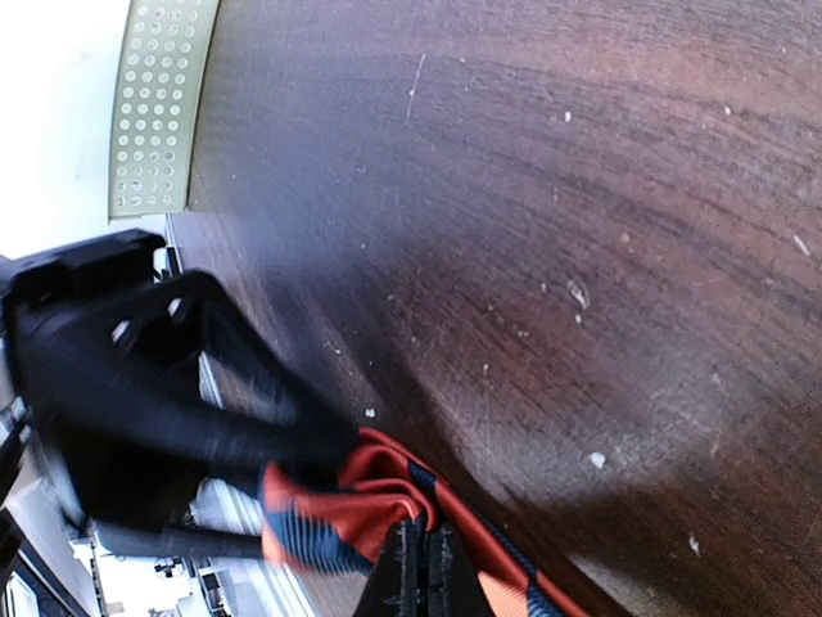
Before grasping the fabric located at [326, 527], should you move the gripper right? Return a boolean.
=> False
